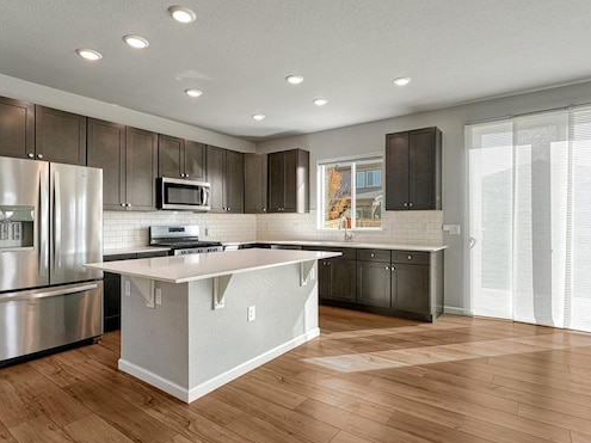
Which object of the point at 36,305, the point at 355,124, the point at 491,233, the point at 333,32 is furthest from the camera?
the point at 355,124

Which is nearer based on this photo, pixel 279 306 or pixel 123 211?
pixel 279 306

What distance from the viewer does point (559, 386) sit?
7.58ft

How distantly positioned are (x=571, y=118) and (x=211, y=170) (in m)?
4.69

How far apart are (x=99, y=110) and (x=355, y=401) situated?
4331 mm

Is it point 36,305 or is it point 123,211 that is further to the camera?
point 123,211

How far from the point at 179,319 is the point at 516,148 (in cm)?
393

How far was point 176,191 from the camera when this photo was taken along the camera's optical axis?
4809 mm

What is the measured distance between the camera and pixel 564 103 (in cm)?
346

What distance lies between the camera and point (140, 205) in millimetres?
4486

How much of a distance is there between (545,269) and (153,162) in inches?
194

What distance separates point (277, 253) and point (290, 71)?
5.81 ft

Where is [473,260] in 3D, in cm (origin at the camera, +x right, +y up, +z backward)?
(223, -49, -408)

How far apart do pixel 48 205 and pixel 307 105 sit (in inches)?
114

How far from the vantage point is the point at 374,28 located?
2495 millimetres

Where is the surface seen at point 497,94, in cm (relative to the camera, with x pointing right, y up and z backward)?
(237, 148, -378)

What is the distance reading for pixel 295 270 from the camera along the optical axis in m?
3.30

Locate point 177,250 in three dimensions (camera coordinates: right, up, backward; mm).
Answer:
(-1486, -364, -4474)

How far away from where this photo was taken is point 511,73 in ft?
10.5

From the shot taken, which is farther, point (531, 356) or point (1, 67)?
point (1, 67)

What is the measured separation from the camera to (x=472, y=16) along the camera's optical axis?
2.30 metres

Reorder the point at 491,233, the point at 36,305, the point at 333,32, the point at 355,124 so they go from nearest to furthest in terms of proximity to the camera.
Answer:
the point at 333,32 < the point at 36,305 < the point at 491,233 < the point at 355,124

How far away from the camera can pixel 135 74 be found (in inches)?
137
